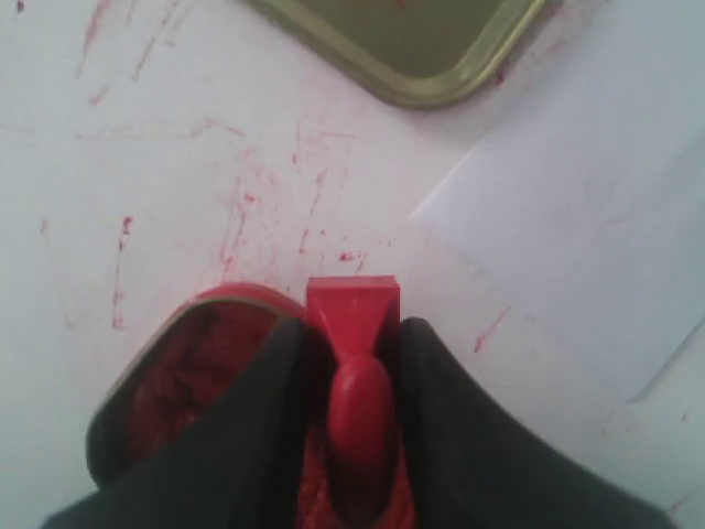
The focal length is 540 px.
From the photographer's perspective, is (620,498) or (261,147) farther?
(261,147)

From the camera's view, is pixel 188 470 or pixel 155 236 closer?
pixel 188 470

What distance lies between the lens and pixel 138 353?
0.186 m

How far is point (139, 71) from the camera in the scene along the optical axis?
17.2 cm

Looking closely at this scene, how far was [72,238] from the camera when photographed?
7.07 inches

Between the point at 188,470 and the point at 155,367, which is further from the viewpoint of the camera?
the point at 155,367

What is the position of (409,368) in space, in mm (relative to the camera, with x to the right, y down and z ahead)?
(11, 24, 102)

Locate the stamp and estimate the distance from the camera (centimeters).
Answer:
(353, 301), 11.2 centimeters

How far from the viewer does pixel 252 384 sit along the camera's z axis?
0.090 m

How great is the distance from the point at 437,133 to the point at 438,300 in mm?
56

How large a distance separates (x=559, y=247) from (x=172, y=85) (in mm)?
138

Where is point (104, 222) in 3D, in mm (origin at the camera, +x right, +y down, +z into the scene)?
(-81, -6, 179)

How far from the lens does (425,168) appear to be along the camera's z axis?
0.590 feet

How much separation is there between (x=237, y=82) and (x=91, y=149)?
51mm

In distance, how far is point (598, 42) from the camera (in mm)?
175

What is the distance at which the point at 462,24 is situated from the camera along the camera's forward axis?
17.2cm

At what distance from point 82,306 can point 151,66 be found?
8.2cm

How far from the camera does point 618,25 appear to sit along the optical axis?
175 millimetres

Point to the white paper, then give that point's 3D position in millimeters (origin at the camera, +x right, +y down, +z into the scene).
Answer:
[584, 231], at (79, -3, 185)
